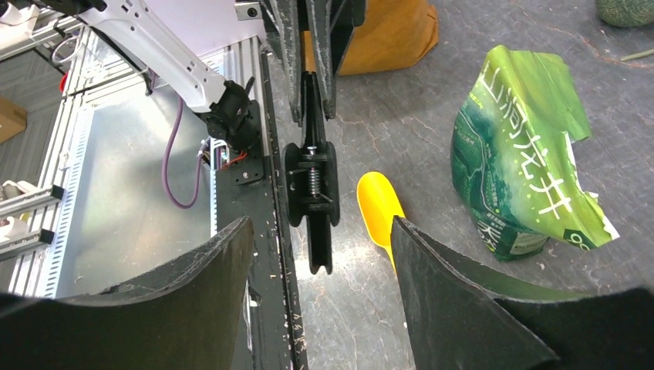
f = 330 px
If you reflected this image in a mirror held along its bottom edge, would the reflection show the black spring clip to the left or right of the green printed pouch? Left
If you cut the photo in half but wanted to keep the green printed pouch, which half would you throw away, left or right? Left
